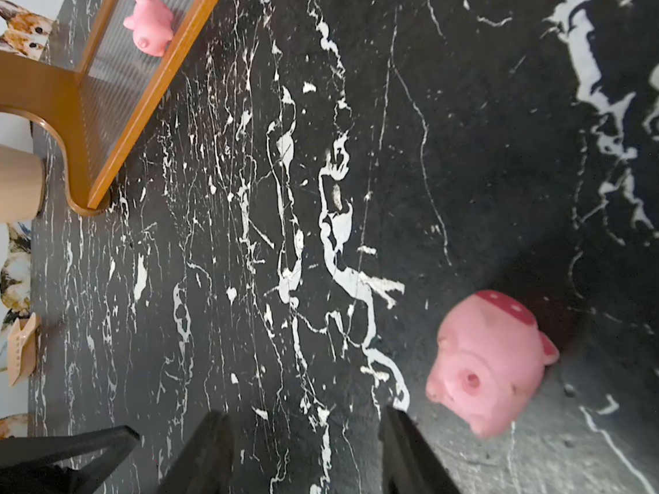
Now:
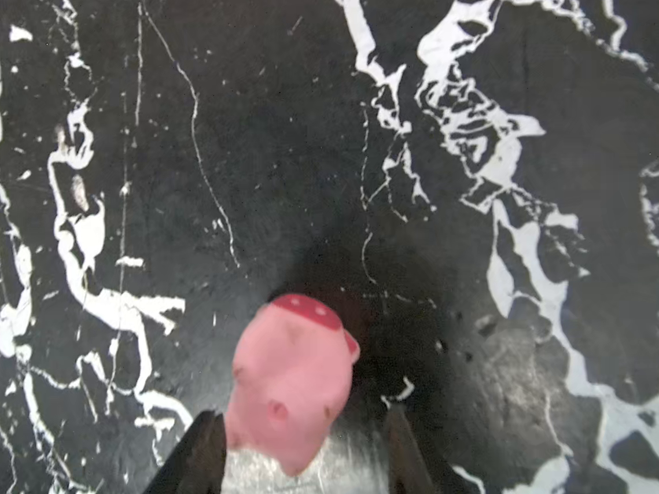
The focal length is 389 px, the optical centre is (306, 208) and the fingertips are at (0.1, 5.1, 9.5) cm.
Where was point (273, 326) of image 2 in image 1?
[471, 310]
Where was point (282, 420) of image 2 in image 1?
[474, 389]
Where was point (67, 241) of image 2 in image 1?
[327, 230]
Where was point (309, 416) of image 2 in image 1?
[498, 391]
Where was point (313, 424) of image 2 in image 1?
[501, 399]
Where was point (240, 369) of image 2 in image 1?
[442, 339]
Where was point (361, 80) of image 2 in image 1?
[582, 109]
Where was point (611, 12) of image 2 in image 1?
out of view
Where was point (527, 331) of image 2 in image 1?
out of view
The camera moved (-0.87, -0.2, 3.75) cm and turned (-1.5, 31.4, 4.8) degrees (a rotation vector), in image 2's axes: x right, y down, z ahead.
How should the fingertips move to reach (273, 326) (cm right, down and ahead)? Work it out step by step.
Match in image 1: (471, 310)
Lens distortion: small
Without the rotation = (471, 310) rotated by (1.5, -31.4, -4.8) degrees = (255, 288)
Parallax in y = 288 - 326 = -38 px
Pixels from centre = 288 - 208 = 80 px
Depth = (focal length * move down - pixels from centre * move ahead) / parallax = (389 * (-0.2) - 80 * 3.75) / (-38) = (-77.8 - 300) / (-38) = -377.8 / (-38) = 9.9 cm
Right of the camera: about -0.9 cm
Down from the camera: about 2.8 cm
Offset = (right, down, depth) - fingertips = (-0.9, 2.8, 9.9) - (0.1, 5.1, 9.5) = (-1.0, -2.3, 0.4) cm
Between the fingers? no
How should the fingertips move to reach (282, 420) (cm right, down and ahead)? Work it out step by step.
Match in image 1: (474, 389)
Lens distortion: small
Without the rotation = (474, 389) rotated by (1.5, -31.4, -4.8) degrees = (263, 358)
Parallax in y = 358 - 420 = -62 px
Pixels from centre = 358 - 208 = 150 px
Depth = (focal length * move down - pixels from centre * move ahead) / parallax = (389 * (-0.2) - 150 * 3.75) / (-62) = (-77.8 - 562.5) / (-62) = -640.3 / (-62) = 10.3 cm
Right of the camera: about -0.6 cm
Down from the camera: about 5.3 cm
Offset = (right, down, depth) - fingertips = (-0.6, 5.3, 10.3) - (0.1, 5.1, 9.5) = (-0.7, 0.2, 0.8) cm
Between the fingers? maybe
